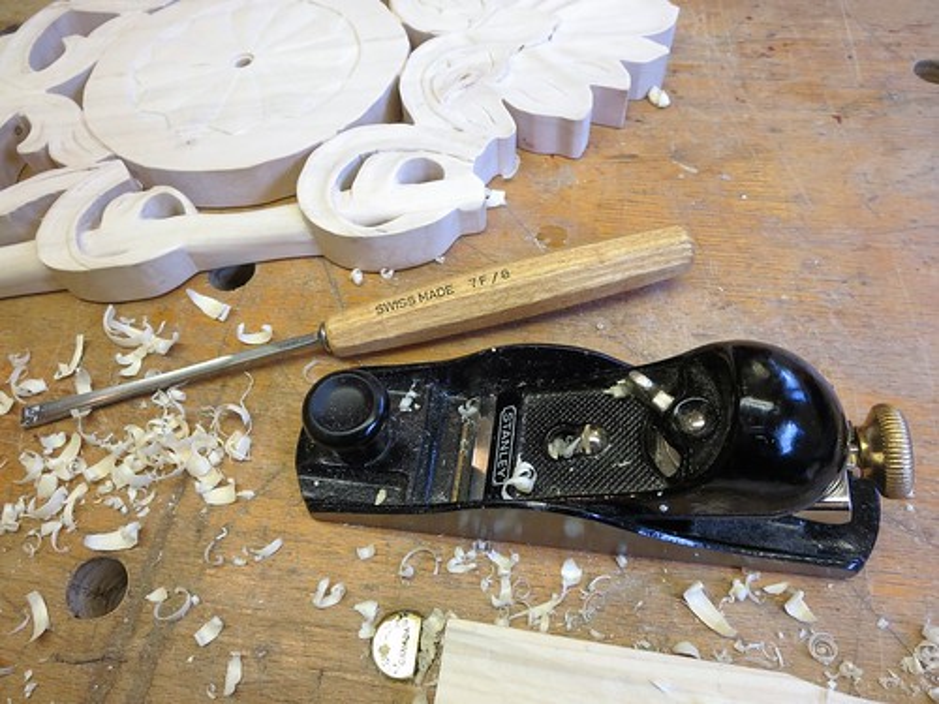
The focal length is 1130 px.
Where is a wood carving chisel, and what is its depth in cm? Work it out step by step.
Location: (444, 306)
Edges: (21, 419), (692, 244)
Apparent size = √((692 − 21)² + (419 − 244)²) = 693 px
Physical size ≈ 22.3 cm
Depth = focal length × physical size ÷ apparent size = 1130 × 22.3 ÷ 693 = 36.4 cm
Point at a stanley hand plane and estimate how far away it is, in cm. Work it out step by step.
Location: (607, 455)
Edges: (303, 438), (911, 472)
Apparent size = √((911 − 303)² + (472 − 438)²) = 609 px
Physical size ≈ 17.5 cm
Depth = focal length × physical size ÷ apparent size = 1130 × 17.5 ÷ 609 = 32.5 cm
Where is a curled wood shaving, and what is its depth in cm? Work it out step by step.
Location: (707, 611)
Edges: (688, 588), (731, 637)
Apparent size = √((731 − 688)² + (637 − 588)²) = 65 px
Physical size ≈ 1.9 cm
Depth = focal length × physical size ÷ apparent size = 1130 × 1.9 ÷ 65 = 33.0 cm
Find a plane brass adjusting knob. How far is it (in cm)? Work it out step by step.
Location: (885, 451)
Edges: (876, 406), (896, 498)
Apparent size = √((896 − 876)² + (498 − 406)²) = 94 px
Physical size ≈ 2.5 cm
Depth = focal length × physical size ÷ apparent size = 1130 × 2.5 ÷ 94 = 30.1 cm
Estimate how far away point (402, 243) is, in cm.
38.1
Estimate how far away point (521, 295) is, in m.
0.36
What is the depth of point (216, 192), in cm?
40.6
